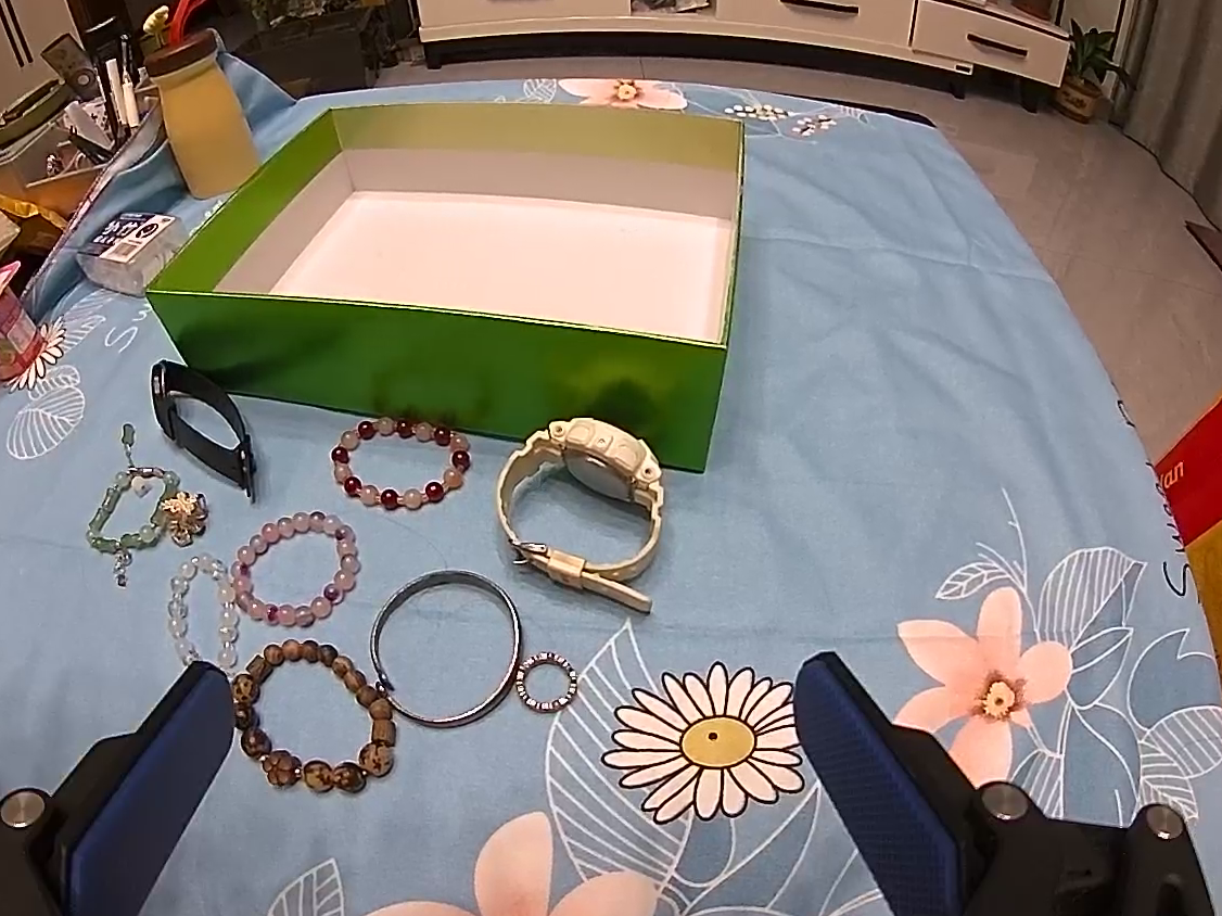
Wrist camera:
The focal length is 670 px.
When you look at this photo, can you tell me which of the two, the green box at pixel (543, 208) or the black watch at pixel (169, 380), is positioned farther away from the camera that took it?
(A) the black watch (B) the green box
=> B
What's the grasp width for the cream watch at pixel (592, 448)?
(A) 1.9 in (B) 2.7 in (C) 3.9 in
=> B
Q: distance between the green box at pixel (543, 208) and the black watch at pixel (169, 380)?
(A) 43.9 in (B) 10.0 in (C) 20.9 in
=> B
